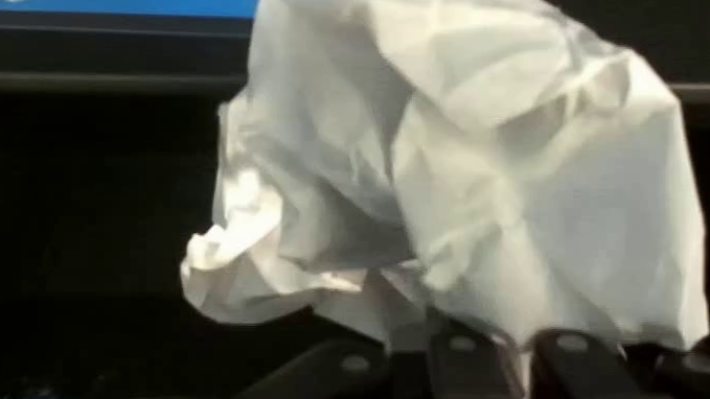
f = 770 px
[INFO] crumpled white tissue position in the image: [477, 127]
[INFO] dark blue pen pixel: No dark blue pen in this image.
